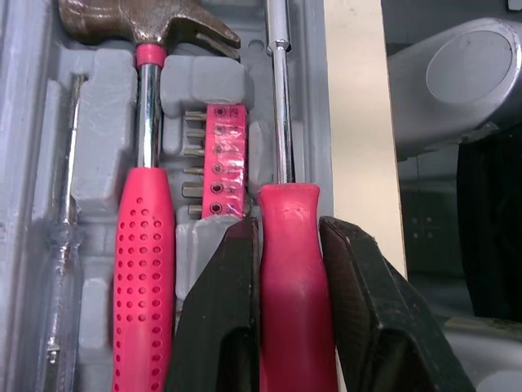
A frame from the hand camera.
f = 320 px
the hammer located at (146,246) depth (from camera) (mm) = 115
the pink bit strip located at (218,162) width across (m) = 0.016
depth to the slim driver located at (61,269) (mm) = 116
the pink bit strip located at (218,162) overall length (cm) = 4.4
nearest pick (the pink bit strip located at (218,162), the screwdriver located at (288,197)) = screwdriver
